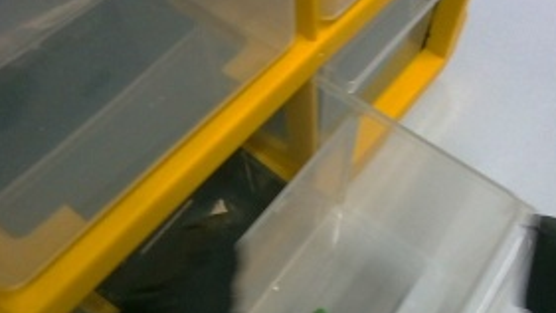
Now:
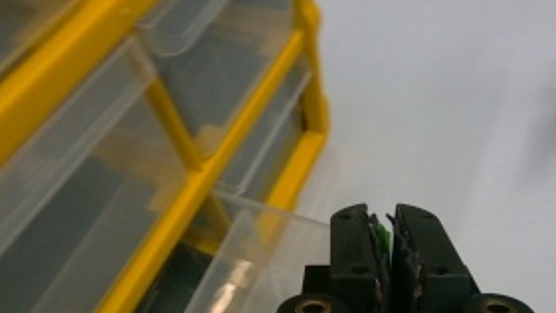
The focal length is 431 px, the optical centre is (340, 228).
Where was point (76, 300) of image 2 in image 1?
[92, 172]
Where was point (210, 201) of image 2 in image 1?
[307, 89]
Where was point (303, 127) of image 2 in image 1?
[423, 43]
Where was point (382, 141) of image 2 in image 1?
[508, 91]
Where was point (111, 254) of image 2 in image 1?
[162, 118]
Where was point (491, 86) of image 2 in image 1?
out of view
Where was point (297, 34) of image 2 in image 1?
out of view
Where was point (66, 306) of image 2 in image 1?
[74, 177]
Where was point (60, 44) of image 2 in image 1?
out of view
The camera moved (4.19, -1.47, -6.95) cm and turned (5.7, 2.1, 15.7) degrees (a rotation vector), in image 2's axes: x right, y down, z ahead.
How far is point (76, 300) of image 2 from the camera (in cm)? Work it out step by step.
In image 1: (92, 172)
Lens distortion: small
Corrected for the turn = (92, 172) rotated by (-5.7, -2.1, -15.7) degrees = (70, 287)
Parallax in y = 287 - 300 = -13 px
Pixels from centre = 287 - 228 = 59 px
Depth = (focal length · move down - pixels from centre · move ahead) / parallax = (431 · (-1.47) - 59 · (-6.95)) / (-13) = (-633.57 - (-410.05)) / (-13) = -223.52 / (-13) = 17.2 cm
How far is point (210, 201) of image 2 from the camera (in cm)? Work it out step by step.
In image 1: (307, 89)
Lens distortion: small
Corrected for the turn = (307, 89) rotated by (-5.7, -2.1, -15.7) degrees = (262, 150)
Parallax in x = 262 - 210 = 52 px
Pixels from centre = 262 - 340 = -78 px
Depth = (focal length · move right - pixels from centre · move ahead) / parallax = (431 · 4.19 - (-78) · (-6.95)) / 52 = (1805.89 - 542.1) / 52 = 1263.79 / 52 = 24.3 cm
